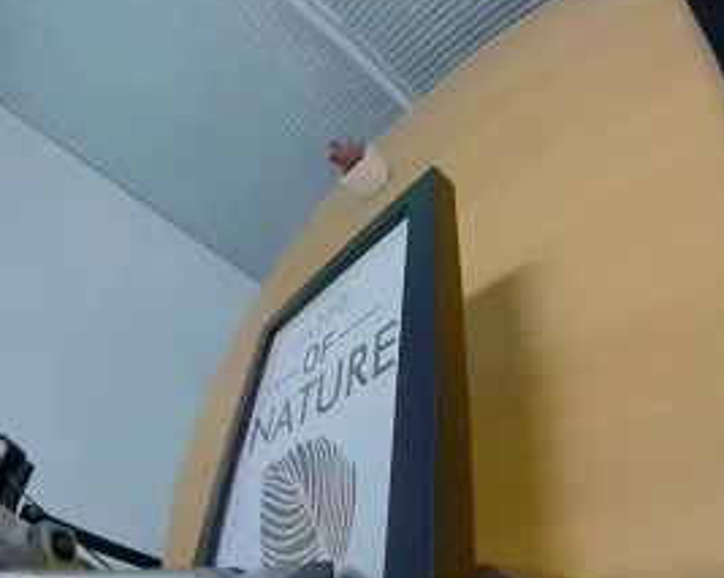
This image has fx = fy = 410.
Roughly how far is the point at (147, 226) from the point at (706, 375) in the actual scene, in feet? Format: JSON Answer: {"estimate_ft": 6.6}
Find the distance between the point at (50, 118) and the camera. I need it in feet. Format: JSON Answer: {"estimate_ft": 4.9}
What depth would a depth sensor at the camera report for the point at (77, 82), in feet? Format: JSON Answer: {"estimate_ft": 4.4}
